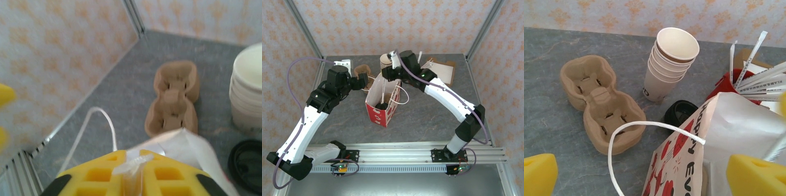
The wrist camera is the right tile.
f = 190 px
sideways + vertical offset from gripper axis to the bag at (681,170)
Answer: Right by 1.7 in, down by 3.7 in.
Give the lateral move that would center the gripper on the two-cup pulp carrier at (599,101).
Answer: Left by 3.2 in.
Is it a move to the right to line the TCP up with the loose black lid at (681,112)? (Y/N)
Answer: Y.
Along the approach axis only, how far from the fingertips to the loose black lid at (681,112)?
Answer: 12.7 in.
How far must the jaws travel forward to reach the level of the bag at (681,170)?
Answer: 3.2 in.
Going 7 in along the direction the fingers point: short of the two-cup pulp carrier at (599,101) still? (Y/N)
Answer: Y.
